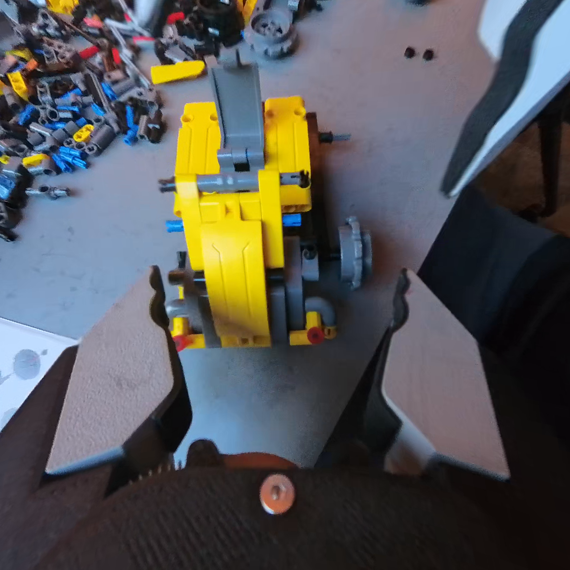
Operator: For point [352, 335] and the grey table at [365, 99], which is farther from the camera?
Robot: It would be the grey table at [365, 99].
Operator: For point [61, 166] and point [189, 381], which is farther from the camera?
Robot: It would be point [61, 166].
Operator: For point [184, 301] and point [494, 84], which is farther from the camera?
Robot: It would be point [184, 301].
